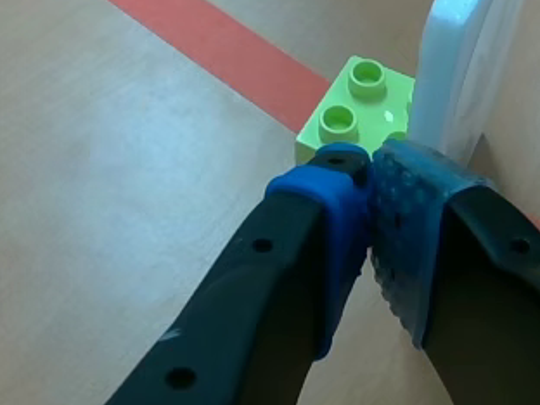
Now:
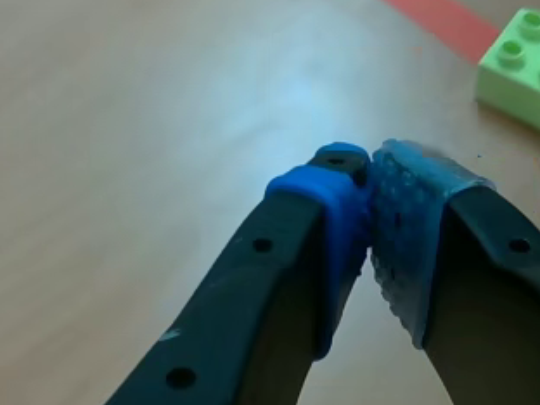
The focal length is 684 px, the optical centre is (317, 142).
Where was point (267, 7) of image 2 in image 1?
[9, 68]
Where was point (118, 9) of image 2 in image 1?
out of view
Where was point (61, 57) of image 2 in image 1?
out of view
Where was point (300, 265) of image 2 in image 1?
on the gripper
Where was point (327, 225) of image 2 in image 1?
on the gripper
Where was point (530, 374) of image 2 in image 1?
on the gripper
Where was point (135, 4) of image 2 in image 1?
out of view
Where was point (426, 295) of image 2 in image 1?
on the gripper
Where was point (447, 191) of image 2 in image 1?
on the gripper
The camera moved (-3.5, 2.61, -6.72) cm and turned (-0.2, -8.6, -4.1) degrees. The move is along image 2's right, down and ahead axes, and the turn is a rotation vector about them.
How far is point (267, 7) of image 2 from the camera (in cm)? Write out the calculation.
In image 1: (9, 68)
Lens distortion: small
Corrected for the turn = (9, 68) rotated by (0.2, 8.6, 4.1) degrees = (131, 52)
Parallax in x = 131 − 267 = -136 px
Pixels from centre = 131 − 317 = -186 px
Depth = (focal length × move right − pixels from centre × move ahead) ÷ parallax = (684 × (-3.5) − (-186) × (-6.72)) ÷ (-136) = (-2394 − 1249.92) ÷ (-136) = -3643.92 ÷ (-136) = 26.8 cm
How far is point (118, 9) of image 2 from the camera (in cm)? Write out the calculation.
In image 1: out of view, so can't triangulate
Depth ≈ 26.8 cm
